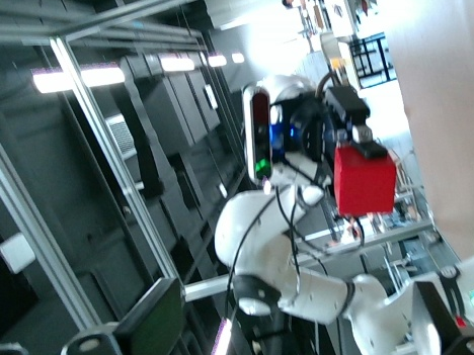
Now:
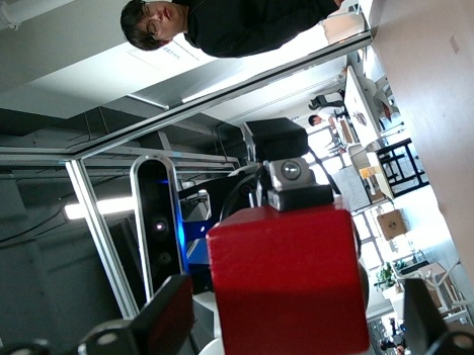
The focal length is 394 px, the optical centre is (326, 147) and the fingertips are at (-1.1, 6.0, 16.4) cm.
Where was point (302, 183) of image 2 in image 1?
[369, 140]
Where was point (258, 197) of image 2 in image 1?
[338, 137]
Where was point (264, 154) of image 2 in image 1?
[349, 119]
